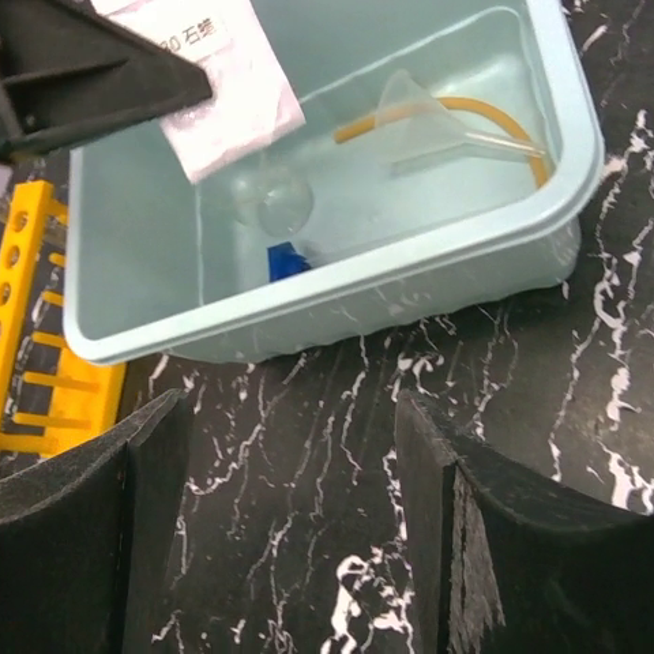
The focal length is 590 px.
If the gripper's fingertips are the origin and the axes are the camera's (x right, y down, z forward), what are the small white packet's coordinates in m?
=> (-0.038, -0.144, 0.096)
